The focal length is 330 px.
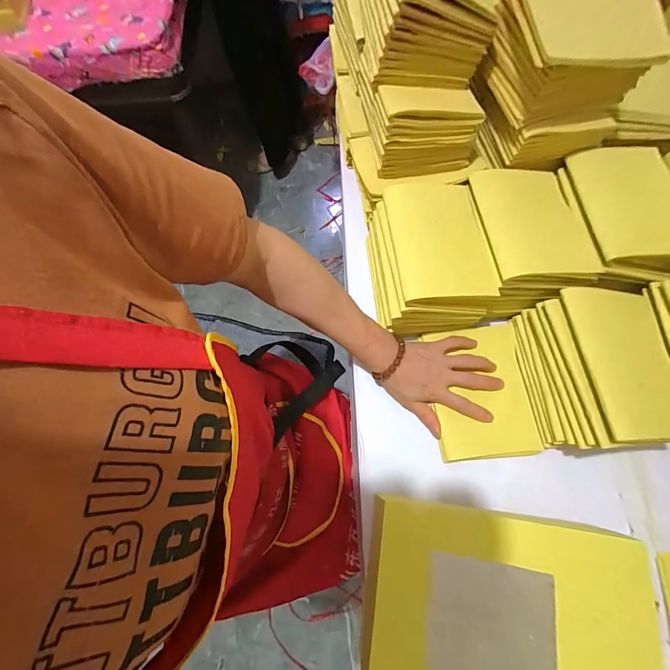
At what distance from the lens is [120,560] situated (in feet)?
0.500

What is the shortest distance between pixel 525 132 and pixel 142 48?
952 millimetres

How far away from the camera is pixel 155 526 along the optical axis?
16.6 centimetres

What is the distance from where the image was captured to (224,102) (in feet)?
5.616

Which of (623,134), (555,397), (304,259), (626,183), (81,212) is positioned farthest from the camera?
(623,134)

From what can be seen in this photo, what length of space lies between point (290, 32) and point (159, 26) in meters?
0.812

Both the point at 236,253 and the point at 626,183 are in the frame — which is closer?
the point at 236,253

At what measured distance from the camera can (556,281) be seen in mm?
369

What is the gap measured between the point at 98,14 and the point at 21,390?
3.905 ft

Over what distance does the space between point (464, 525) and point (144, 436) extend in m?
0.287

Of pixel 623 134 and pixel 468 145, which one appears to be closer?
pixel 468 145

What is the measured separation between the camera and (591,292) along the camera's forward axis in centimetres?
36.8

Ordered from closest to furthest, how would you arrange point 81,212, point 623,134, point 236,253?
point 81,212 → point 236,253 → point 623,134

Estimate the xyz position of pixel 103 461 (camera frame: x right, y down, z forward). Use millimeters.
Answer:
(-104, 57, 150)

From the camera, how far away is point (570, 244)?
44.2 centimetres

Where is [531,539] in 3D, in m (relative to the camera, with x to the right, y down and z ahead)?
(0.174, 0.181, 0.294)

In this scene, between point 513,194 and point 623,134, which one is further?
point 623,134

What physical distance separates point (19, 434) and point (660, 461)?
0.582 meters

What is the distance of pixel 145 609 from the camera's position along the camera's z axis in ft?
0.527

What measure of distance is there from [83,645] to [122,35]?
117.9cm

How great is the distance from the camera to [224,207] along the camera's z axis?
0.853ft

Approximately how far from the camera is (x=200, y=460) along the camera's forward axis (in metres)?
0.181

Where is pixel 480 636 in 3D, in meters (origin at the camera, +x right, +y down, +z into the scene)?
(0.122, 0.254, 0.280)
